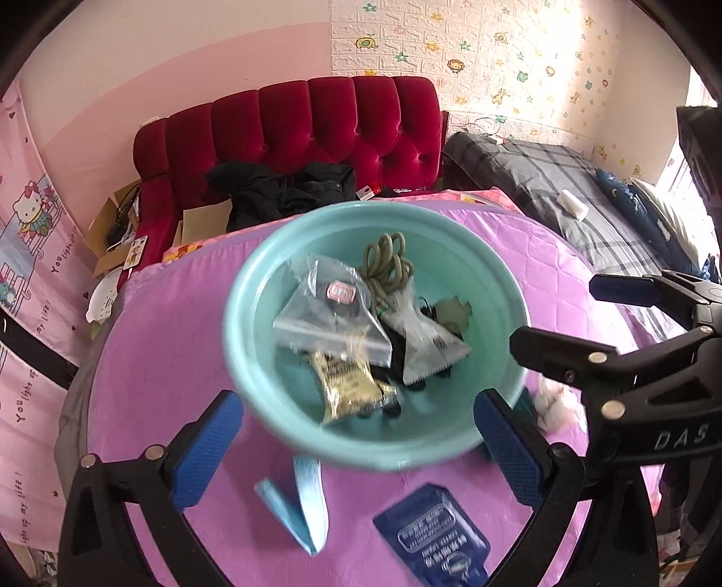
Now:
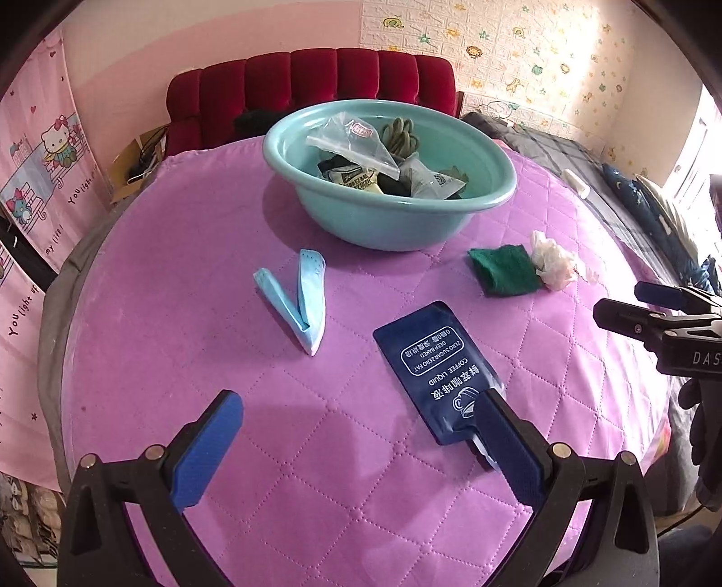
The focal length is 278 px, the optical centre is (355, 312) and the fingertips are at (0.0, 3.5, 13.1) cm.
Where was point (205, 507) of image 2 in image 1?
out of view
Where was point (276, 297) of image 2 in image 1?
[281, 519]
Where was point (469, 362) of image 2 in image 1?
[458, 534]
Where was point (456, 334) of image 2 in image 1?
[449, 511]
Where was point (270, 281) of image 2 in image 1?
[271, 497]
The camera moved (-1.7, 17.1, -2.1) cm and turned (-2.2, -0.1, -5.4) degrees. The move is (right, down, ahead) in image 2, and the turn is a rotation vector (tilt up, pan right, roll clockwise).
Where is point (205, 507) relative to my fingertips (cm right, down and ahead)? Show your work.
Match in image 1: out of view, so can't triangulate
Depth ≈ 14.9 cm
Right of the camera ≈ -11.5 cm
Down from the camera ≈ 14.9 cm
From the fingertips = (right, down, depth) − fingertips = (-11.5, 14.9, 14.9) − (0.0, 3.5, 13.1) = (-11.5, 11.4, 1.8) cm
Between the fingers? no
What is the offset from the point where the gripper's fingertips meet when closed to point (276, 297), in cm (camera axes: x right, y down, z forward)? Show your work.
Match in image 1: (281, 519)
Lens distortion: too large to triangulate
Depth ≈ 20.7 cm
Right of the camera ≈ -6.1 cm
Down from the camera ≈ -1.1 cm
From the fingertips = (right, down, depth) − fingertips = (-6.1, -1.1, 20.7) − (0.0, 3.5, 13.1) = (-6.1, -4.6, 7.6) cm
Between the fingers? no
